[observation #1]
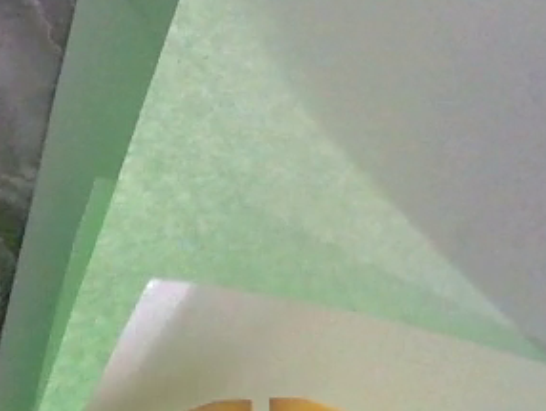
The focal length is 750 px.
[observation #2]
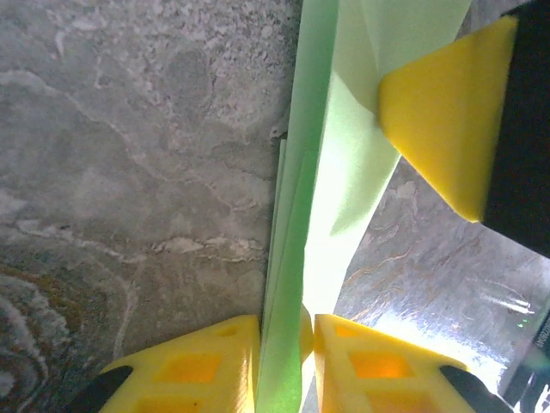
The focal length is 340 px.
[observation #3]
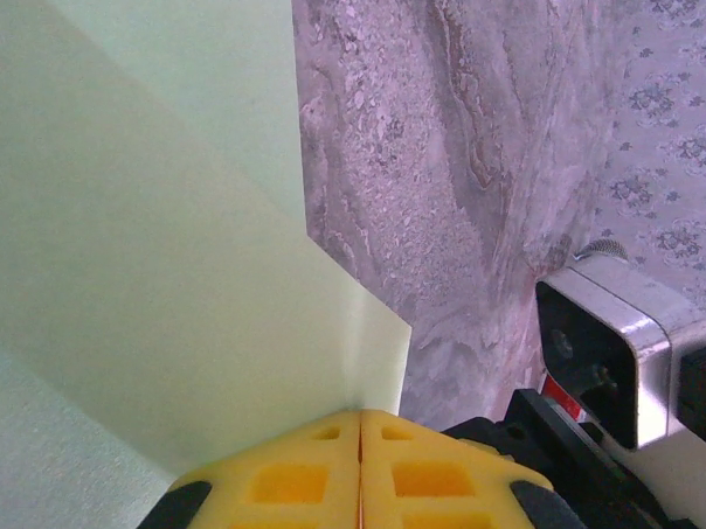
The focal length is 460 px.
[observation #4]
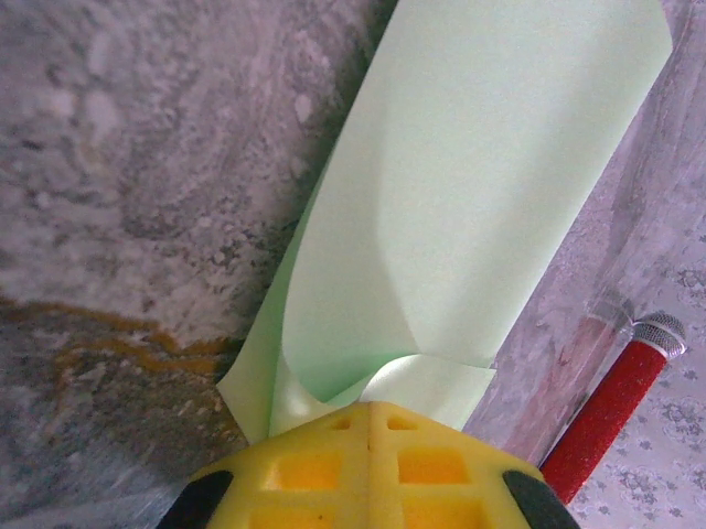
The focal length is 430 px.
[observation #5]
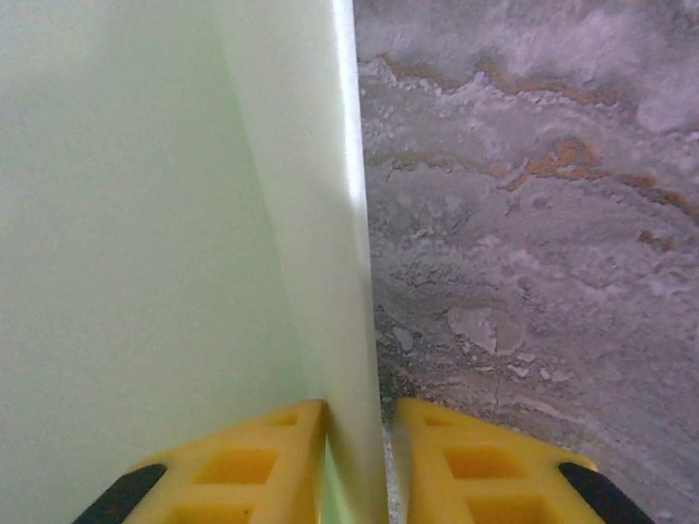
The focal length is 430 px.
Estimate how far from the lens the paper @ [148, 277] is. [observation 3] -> around 65 mm
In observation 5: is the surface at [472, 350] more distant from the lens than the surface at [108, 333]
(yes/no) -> no
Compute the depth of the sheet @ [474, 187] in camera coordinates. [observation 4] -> around 84 mm
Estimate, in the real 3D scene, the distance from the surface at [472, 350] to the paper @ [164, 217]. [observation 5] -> around 78 mm
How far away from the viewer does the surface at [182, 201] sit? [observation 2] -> around 74 mm
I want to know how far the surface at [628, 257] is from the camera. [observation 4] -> around 256 mm
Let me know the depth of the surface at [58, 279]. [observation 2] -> around 62 mm
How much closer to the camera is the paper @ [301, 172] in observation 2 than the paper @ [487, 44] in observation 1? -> 27 mm
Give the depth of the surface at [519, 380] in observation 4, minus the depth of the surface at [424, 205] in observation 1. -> 76 mm
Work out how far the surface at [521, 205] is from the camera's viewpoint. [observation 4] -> around 102 mm
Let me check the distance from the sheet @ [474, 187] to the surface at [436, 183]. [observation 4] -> around 14 mm
